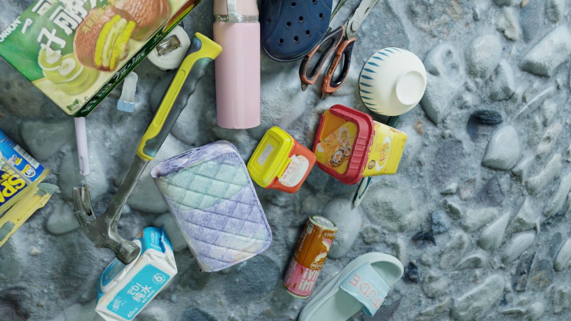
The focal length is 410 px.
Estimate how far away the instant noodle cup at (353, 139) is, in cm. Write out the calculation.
Opposite edges: (316, 134), (398, 164)
True span ~ 14.7 cm
Apparent span = sqrt((398 - 316)**2 + (164 - 134)**2) = 87 px
Depth = focal length * true span / apparent span = 410 * 14.7 / 87 = 69.3 cm
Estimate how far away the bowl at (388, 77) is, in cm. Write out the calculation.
Opposite edges: (392, 47), (392, 116)
True span ~ 11.7 cm
Apparent span = 116 - 47 = 69 px
Depth = focal length * true span / apparent span = 410 * 11.7 / 69 = 69.5 cm
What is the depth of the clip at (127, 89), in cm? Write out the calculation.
Opposite edges: (131, 71), (127, 112)
True span ~ 5.6 cm
Apparent span = sqrt((131 - 127)**2 + (112 - 71)**2) = 41 px
Depth = focal length * true span / apparent span = 410 * 5.6 / 41 = 56.0 cm
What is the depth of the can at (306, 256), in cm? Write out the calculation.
Opposite edges: (325, 218), (292, 295)
True span ~ 15.5 cm
Apparent span = sqrt((325 - 292)**2 + (295 - 218)**2) = 84 px
Depth = focal length * true span / apparent span = 410 * 15.5 / 84 = 75.7 cm
